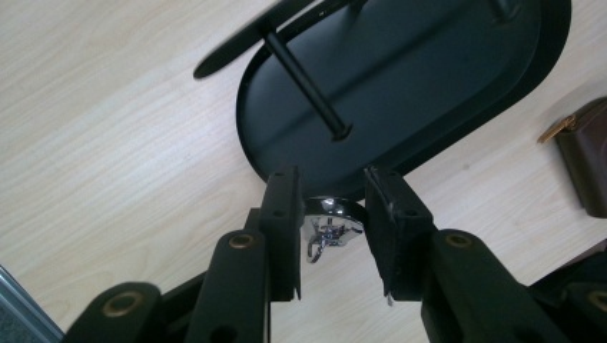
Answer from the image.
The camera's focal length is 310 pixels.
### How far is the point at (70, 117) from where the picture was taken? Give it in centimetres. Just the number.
26

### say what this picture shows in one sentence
a view looking down past two dark gripper fingers at a light wood-look tabletop with several things on it.

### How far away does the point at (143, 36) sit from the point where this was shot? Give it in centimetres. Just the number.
26

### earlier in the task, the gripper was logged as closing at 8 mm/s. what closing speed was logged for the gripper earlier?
the gripper was logged closing at 8 mm/s.

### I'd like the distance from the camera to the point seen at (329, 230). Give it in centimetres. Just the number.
12

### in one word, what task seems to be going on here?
grasping

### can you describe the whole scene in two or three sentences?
a black gripper is over a pale wood-grain surface, with a shiny silvery item between its fingers. just beyond it is a black oval tray with a raised bar on posts, and a brown zippered case sits at the right edge. a metallic-looking table edge shows in the bottom left corner.

